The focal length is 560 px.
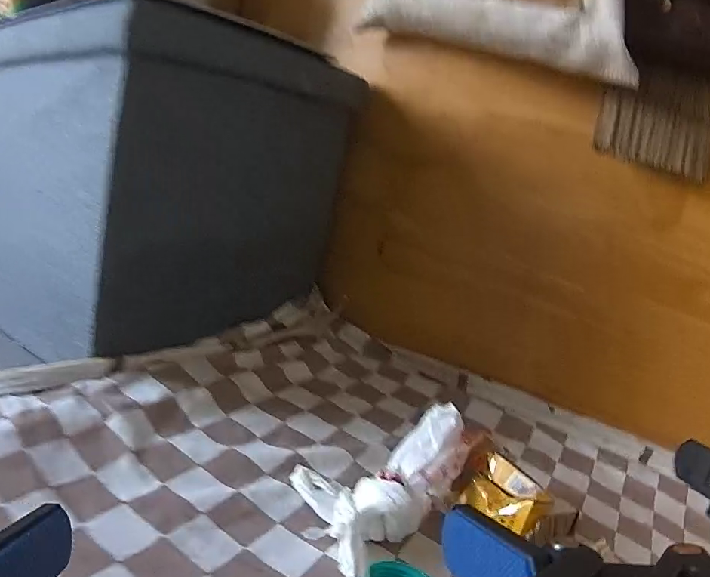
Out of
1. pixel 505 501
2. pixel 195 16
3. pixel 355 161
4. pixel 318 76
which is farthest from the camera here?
pixel 355 161

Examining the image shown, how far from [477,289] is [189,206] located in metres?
0.35

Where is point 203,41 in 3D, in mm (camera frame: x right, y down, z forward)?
(-125, -225, 457)

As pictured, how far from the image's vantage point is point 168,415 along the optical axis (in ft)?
1.46

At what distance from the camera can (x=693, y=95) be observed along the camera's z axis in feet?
1.62

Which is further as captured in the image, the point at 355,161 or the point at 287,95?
the point at 355,161

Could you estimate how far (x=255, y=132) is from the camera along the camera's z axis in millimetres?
564

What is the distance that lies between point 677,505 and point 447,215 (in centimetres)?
42.7

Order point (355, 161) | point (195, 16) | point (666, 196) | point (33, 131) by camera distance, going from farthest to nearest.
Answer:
point (355, 161)
point (666, 196)
point (33, 131)
point (195, 16)

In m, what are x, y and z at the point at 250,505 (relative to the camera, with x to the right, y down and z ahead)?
(-0.072, 0.152, 0.370)

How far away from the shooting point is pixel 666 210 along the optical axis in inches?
21.65

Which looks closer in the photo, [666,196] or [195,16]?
[195,16]

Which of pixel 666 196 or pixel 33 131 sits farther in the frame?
pixel 666 196

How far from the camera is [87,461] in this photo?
0.35 metres

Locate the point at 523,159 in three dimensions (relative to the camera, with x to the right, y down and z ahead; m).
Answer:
(0.198, -0.152, 0.625)

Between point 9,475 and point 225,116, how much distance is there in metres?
0.38

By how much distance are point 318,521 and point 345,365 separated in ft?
0.99

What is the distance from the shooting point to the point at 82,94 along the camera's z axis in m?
0.44

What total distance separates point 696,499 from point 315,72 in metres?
0.63

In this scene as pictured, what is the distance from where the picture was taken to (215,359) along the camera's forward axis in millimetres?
562

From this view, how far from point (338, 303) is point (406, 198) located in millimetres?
172

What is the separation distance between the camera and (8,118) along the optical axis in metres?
0.51

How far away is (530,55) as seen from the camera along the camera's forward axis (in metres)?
0.54
